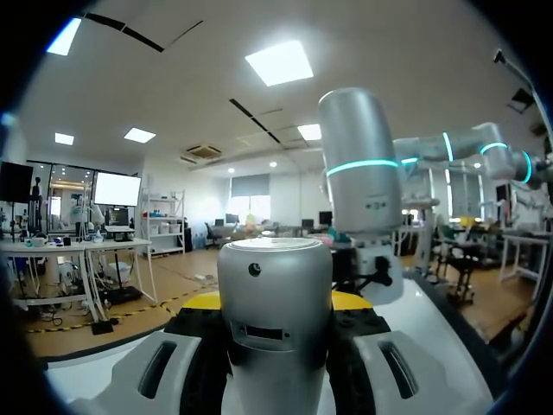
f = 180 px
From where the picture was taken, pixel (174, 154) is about 3.9 metres away.
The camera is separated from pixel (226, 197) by 5.9 metres.
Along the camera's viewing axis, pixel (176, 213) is 4.6 metres out.
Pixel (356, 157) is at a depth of 0.2 metres.
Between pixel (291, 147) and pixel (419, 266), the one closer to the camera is pixel (419, 266).
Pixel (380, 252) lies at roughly 0.2 metres from the camera.
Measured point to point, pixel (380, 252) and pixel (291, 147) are 4.1 metres apart.
